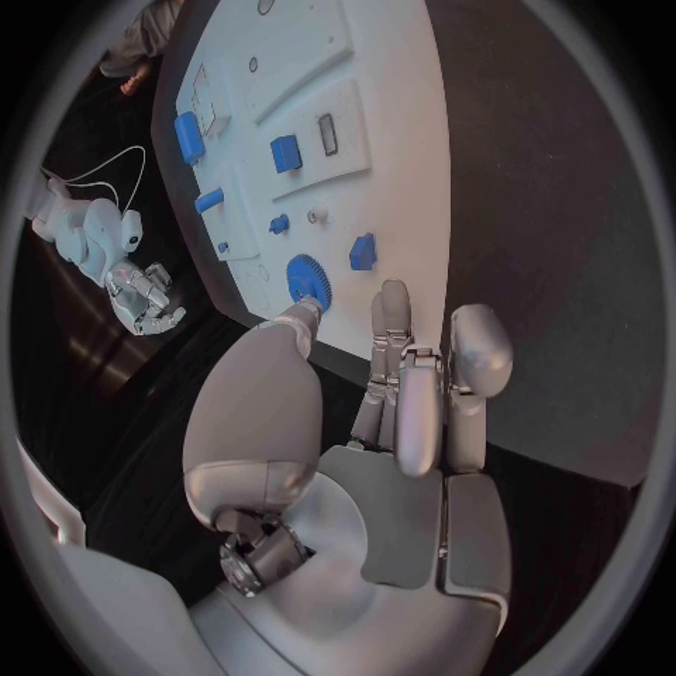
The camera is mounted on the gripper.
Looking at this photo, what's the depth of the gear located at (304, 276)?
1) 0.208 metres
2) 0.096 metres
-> 1
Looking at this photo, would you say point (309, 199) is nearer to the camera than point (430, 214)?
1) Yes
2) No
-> 2
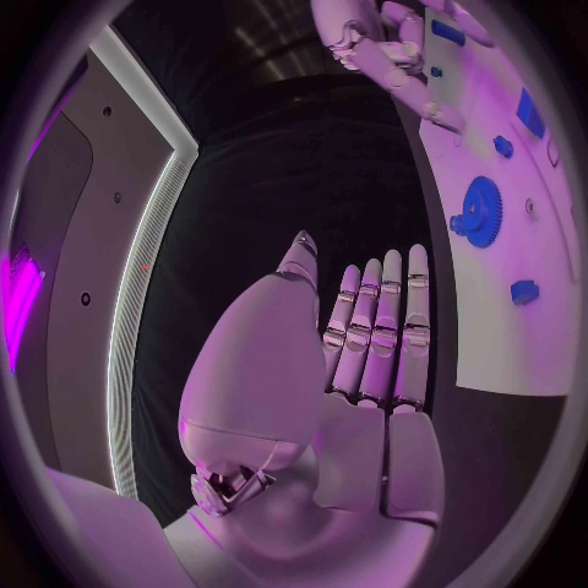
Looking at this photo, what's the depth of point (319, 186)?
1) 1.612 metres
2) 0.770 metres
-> 2
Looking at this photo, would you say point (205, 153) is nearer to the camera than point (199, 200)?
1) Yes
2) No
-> 2
